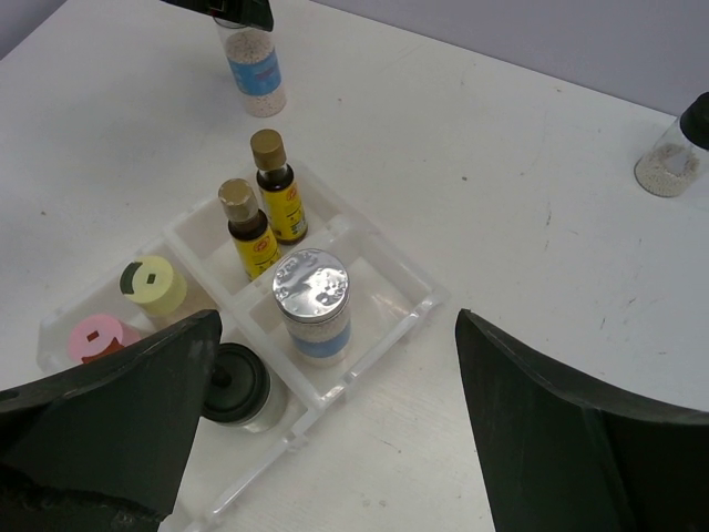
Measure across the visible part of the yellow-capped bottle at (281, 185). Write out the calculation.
Real size ≈ 3.4 cm
Endpoints: (261, 191), (295, 182)
Apparent size = √((295 - 261)² + (191 - 182)²) = 35 px
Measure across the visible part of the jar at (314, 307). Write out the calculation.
Real size ≈ 5.1 cm
Endpoints: (280, 309), (348, 307)
Apparent size = √((348 - 280)² + (309 - 307)²) = 68 px
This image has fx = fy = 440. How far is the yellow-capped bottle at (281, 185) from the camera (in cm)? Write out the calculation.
Distance from the camera = focal length × real size / apparent size = 440 × 3.4 / 35 = 42.7 cm
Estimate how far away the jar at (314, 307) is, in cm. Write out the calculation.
Distance from the camera = focal length × real size / apparent size = 440 × 5.1 / 68 = 33.0 cm
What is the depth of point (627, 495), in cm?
6.1
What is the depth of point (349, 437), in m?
0.424
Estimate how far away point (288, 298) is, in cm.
31.8
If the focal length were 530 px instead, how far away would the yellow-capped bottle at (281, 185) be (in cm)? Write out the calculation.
Distance from the camera = focal length × real size / apparent size = 530 × 3.4 / 35 = 51.5 cm
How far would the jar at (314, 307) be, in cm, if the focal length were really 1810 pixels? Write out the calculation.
Distance from the camera = focal length × real size / apparent size = 1810 × 5.1 / 68 = 135.8 cm
